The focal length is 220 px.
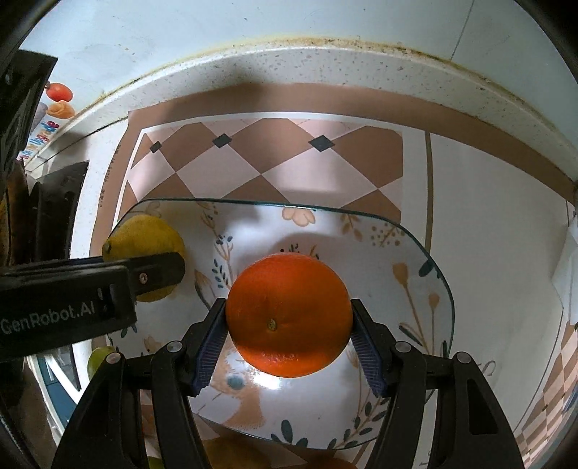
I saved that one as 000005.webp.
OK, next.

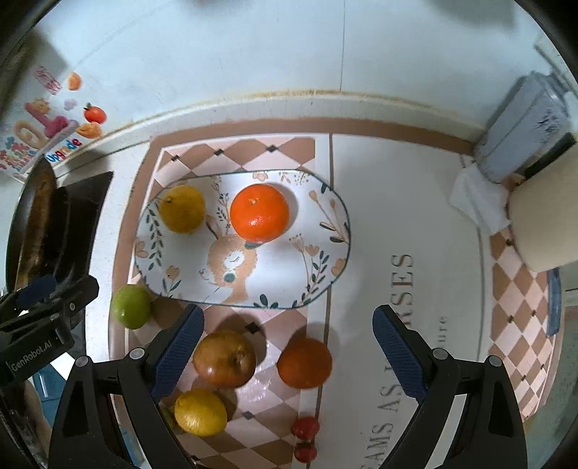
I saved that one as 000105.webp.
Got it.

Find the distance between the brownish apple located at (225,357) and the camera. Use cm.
18.8 centimeters
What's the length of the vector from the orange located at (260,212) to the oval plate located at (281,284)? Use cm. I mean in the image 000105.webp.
8.2 centimeters
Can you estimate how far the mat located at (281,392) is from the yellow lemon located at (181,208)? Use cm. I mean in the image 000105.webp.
24.3 centimeters
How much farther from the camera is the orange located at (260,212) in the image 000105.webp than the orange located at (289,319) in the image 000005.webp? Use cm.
13.2 centimeters
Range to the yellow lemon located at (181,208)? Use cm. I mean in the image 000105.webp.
22.9 centimeters
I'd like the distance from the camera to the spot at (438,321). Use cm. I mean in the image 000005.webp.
10.3 centimeters
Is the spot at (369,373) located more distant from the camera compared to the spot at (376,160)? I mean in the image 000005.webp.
no
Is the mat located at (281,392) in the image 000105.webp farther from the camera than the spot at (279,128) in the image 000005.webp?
yes
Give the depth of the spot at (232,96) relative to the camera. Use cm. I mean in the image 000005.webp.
17.1 centimeters
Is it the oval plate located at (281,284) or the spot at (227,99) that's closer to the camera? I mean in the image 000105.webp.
the oval plate located at (281,284)
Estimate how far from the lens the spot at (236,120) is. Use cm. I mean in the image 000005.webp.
16.8 centimeters
